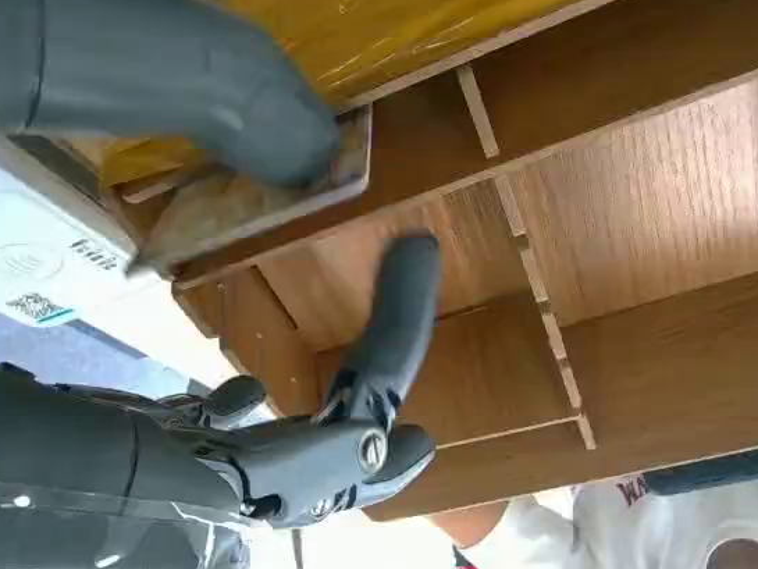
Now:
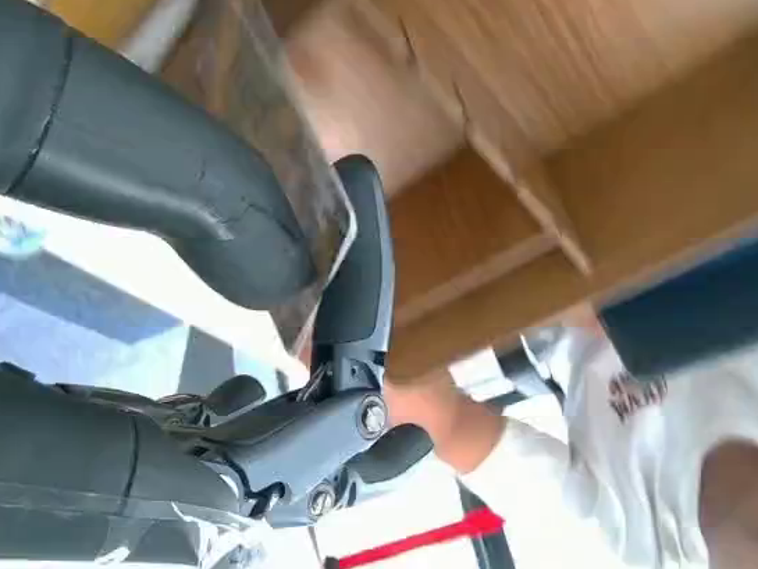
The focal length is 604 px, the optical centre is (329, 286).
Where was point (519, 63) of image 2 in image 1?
[570, 209]
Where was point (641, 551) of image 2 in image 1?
out of view
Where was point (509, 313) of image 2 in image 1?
[536, 456]
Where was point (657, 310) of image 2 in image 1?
hidden
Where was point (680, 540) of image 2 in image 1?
out of view
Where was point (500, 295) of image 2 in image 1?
[527, 434]
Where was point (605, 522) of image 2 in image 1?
out of view
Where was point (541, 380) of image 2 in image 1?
hidden
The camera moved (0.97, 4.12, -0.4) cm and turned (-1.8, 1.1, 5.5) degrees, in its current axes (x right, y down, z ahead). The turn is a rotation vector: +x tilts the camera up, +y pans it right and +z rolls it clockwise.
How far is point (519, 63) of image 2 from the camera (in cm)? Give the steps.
Match in image 1: (570, 209)
Lens distortion: small
Without the rotation = (570, 209) rotated by (1.8, -1.1, -5.5) degrees = (549, 168)
Shift in y = 168 - 63 = 105 px
Pixels from centre = 168 - 286 = -118 px
Depth = (focal length * move down - pixels from centre * move ahead) / shift = (604 * 4.12 - (-118) * (-0.4)) / 105 = (2488.48 - 47.2) / 105 = 2441.28 / 105 = 23.3 cm
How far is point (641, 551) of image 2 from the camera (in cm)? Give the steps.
Match in image 1: out of view, so can't triangulate
Depth by eye: about 72.1 cm
